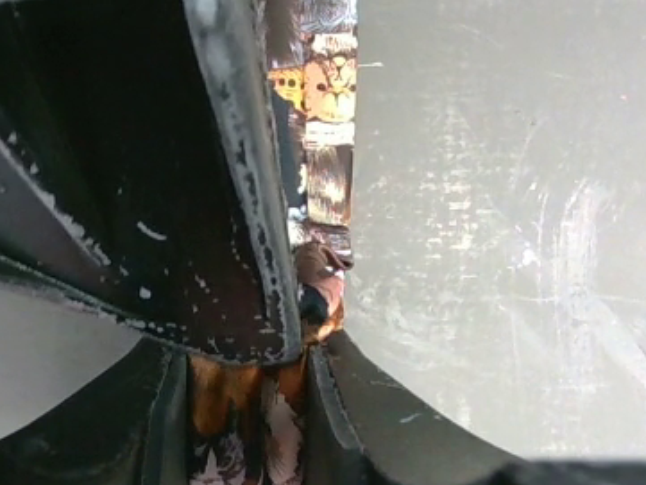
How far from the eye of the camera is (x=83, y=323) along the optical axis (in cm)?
14.8

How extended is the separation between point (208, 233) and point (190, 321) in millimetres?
18

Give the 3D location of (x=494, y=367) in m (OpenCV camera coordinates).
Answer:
(0.037, 0.027, 0.159)

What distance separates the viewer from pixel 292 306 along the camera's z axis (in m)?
0.10

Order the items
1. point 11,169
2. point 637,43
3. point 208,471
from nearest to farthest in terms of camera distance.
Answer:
point 11,169 < point 208,471 < point 637,43

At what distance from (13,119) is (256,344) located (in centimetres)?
5.1

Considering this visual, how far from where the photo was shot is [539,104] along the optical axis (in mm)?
149

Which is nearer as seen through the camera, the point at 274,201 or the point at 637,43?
the point at 274,201

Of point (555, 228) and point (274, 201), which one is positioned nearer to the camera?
point (274, 201)

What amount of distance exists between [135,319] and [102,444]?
0.03 meters

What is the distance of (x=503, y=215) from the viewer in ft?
0.50

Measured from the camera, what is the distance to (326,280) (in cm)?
13.0

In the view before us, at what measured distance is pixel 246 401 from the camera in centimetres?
12.5

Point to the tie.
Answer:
(317, 65)

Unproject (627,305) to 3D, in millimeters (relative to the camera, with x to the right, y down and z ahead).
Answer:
(65, 13, 159)

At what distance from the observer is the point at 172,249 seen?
3.51 inches

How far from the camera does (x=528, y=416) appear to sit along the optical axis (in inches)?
6.38

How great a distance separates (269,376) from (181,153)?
2.31 inches
